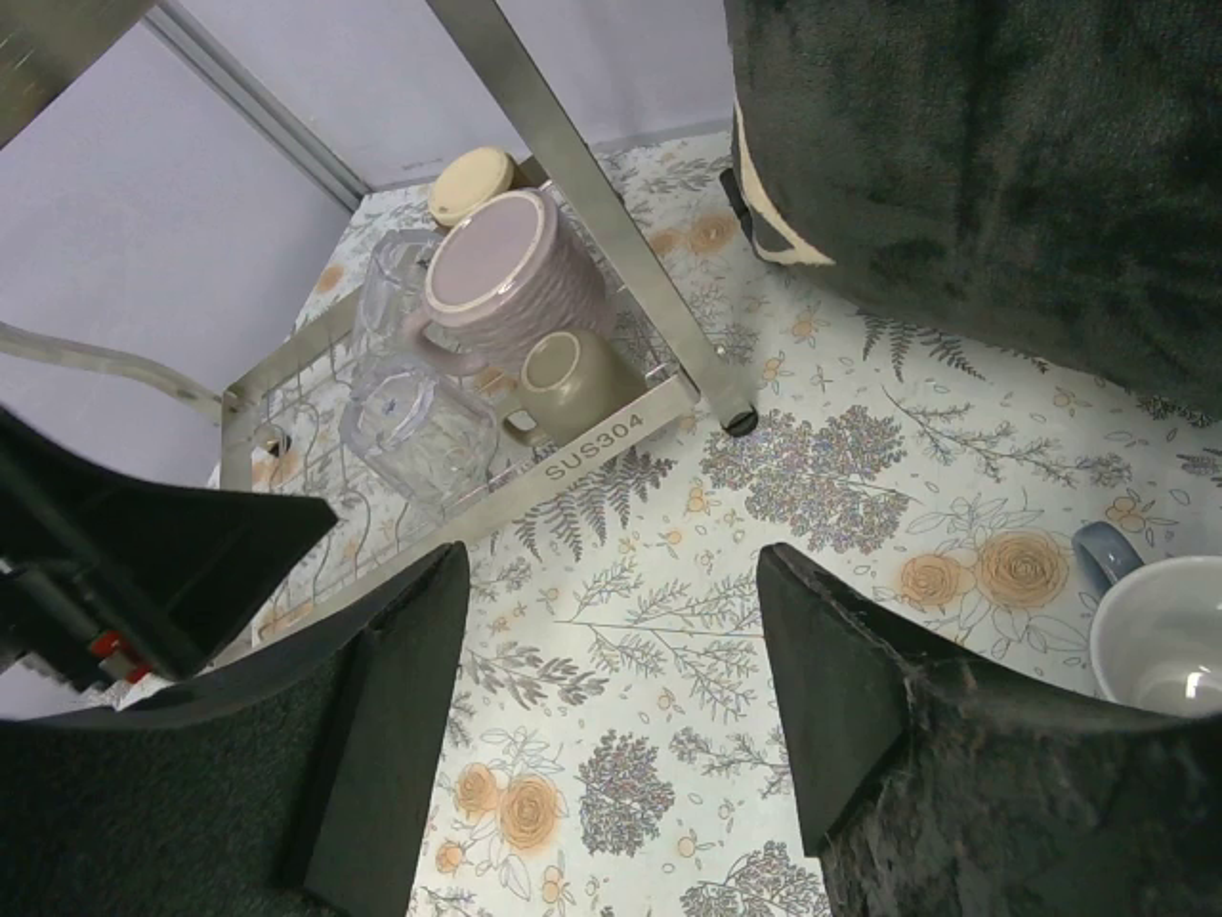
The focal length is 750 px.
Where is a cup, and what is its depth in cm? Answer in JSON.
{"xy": [575, 383], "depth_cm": 40.6}
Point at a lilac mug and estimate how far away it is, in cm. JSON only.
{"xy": [516, 277], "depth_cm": 41.6}
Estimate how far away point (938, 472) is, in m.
0.392
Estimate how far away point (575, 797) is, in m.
0.407
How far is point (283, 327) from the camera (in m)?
0.848
